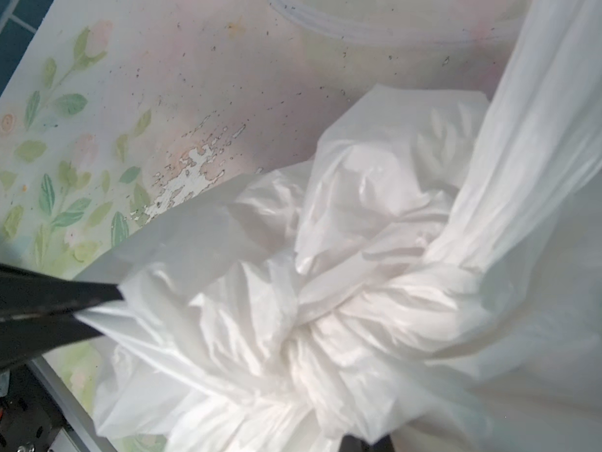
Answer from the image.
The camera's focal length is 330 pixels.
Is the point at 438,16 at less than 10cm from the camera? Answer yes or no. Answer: No
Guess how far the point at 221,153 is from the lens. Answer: 35cm
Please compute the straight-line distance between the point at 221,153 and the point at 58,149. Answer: 23cm
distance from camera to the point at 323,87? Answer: 31cm
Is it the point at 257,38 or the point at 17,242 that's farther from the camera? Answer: The point at 17,242
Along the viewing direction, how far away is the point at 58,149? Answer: 45cm
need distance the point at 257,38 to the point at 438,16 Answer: 18cm
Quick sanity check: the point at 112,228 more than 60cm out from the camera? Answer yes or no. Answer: No
